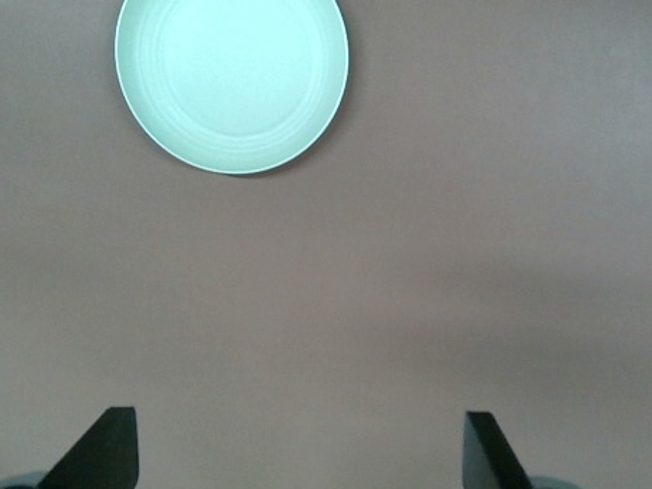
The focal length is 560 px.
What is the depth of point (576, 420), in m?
0.641
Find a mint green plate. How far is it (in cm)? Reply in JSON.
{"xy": [232, 46], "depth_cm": 55.3}
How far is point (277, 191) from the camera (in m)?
0.587
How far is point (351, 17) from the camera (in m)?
0.552
